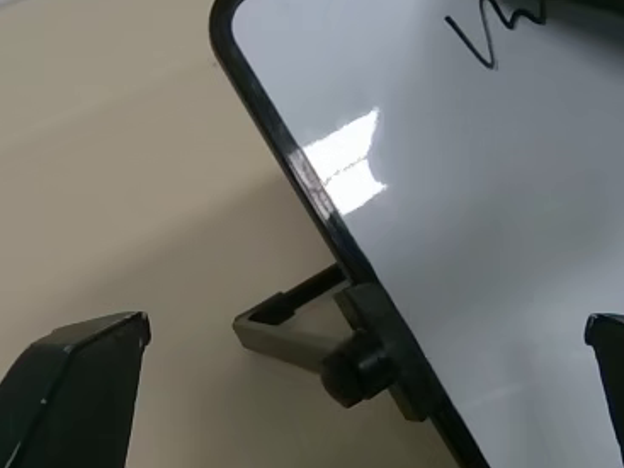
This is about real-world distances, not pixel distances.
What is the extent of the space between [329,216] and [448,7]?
5.8cm

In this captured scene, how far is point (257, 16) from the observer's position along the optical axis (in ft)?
0.477

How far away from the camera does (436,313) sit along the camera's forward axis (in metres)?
0.138

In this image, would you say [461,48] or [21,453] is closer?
[21,453]

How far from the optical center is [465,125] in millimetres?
150

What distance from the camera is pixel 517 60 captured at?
157 millimetres

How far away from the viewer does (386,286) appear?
0.450ft

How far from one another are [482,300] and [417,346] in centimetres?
1.9

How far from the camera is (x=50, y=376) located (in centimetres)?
7.1

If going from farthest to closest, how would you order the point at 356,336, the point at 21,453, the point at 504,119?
the point at 504,119 → the point at 356,336 → the point at 21,453

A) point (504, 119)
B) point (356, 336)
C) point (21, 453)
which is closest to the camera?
point (21, 453)

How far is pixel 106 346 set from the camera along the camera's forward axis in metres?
0.084

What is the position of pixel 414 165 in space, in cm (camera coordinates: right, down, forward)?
(2.2, -1.4, 14.5)

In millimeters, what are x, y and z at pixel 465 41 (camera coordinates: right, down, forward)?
(35, -44, 155)

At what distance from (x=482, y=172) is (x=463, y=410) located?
52 millimetres

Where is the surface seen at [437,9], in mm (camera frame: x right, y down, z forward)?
(29, -51, 155)

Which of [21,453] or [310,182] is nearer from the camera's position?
[21,453]

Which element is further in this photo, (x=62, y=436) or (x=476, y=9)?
(x=476, y=9)

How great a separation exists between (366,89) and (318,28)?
0.055ft

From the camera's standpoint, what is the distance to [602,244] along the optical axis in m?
0.151

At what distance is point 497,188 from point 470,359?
0.039m

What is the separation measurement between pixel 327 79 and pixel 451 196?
37 millimetres

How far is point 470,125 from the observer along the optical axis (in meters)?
0.151
